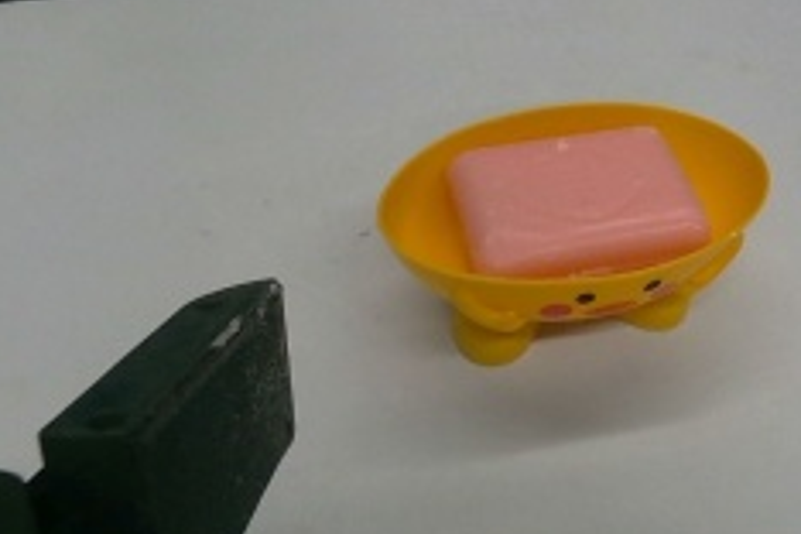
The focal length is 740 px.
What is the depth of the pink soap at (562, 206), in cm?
23.6
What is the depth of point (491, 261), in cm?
22.1
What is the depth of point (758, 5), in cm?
40.1
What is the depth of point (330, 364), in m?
0.26
